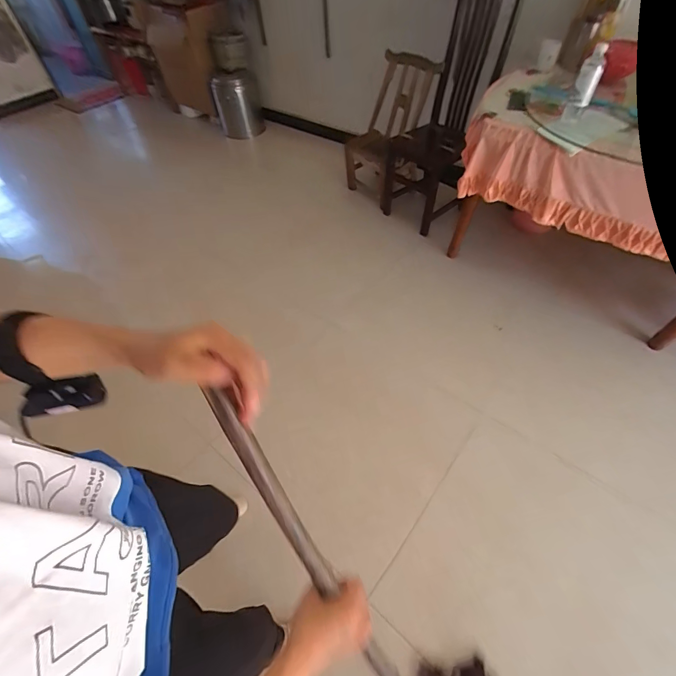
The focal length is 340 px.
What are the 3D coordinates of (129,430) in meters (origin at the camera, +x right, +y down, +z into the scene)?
(-0.736, 0.329, 1.186)

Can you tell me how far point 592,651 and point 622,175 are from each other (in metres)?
1.434

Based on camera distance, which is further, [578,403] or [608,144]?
[578,403]

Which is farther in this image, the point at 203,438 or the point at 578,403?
the point at 578,403

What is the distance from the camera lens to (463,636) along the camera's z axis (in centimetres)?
103.2

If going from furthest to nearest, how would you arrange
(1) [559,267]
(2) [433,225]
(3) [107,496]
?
(2) [433,225]
(1) [559,267]
(3) [107,496]

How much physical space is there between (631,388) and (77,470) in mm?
1864

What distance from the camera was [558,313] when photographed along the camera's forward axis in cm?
163.9

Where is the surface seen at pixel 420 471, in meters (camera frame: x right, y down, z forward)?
(0.338, 0.548, 1.381)

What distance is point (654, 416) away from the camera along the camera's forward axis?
1.372 metres

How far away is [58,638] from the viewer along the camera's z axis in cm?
22.1

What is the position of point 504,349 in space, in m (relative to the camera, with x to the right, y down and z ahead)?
(0.772, 0.056, 1.583)

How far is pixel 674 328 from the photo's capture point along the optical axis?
4.727 feet

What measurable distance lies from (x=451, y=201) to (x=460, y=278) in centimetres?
42.8

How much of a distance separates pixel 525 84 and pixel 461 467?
1.654 meters

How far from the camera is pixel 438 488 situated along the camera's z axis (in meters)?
1.334

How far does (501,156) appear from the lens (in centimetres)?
130.9

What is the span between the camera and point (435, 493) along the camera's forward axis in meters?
1.326

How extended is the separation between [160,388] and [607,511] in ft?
5.435

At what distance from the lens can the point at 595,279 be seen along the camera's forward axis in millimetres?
1609

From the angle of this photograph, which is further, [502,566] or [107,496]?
[502,566]

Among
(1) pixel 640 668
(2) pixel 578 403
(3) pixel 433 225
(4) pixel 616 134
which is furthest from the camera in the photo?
(3) pixel 433 225

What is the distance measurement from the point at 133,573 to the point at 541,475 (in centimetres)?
142.2
